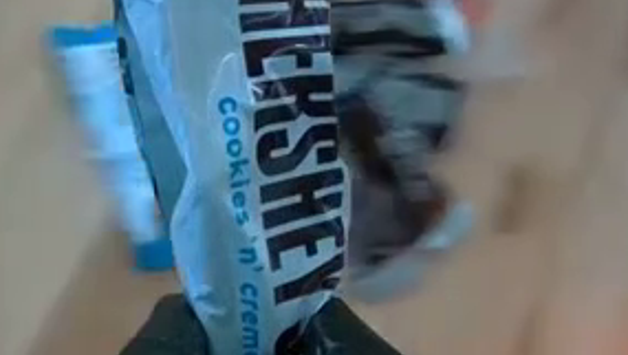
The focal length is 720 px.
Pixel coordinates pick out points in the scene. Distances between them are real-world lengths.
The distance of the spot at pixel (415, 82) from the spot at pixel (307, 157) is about 22 centimetres.
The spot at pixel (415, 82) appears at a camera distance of 31 centimetres.
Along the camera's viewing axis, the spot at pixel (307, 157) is 10 centimetres out.
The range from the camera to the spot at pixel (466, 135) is 34 centimetres.
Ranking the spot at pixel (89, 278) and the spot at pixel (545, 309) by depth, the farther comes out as the spot at pixel (545, 309).
